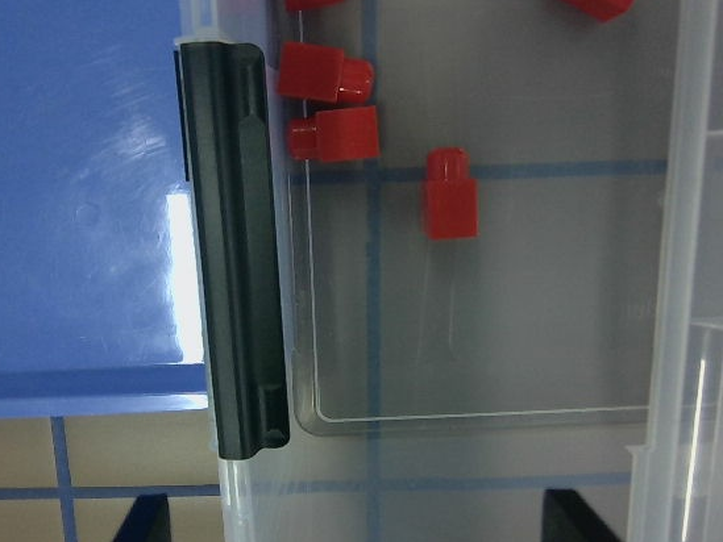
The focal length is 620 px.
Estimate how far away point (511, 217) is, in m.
0.435
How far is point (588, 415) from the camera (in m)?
0.466
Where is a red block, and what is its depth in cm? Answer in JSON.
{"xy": [449, 186], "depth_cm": 39.4}
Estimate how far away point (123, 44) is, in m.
0.400
